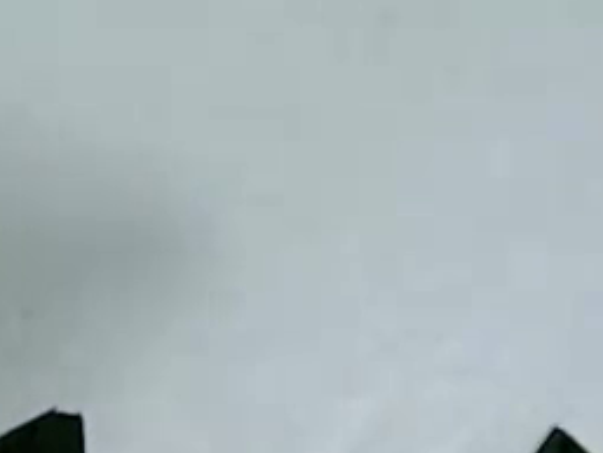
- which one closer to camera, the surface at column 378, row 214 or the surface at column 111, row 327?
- The surface at column 111, row 327 is closer.
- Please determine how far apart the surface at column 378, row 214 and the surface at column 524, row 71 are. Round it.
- Just about 6 cm.
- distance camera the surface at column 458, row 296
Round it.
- I'd estimate 22 cm.
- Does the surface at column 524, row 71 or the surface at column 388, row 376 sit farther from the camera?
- Probably the surface at column 524, row 71.
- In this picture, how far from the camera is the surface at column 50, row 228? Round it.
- Estimated at 18 cm.
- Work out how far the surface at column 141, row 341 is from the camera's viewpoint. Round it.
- Close to 18 cm.
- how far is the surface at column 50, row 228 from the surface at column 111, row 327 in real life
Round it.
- About 2 cm apart.
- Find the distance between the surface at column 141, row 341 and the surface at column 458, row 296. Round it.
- Around 7 cm, point to point.
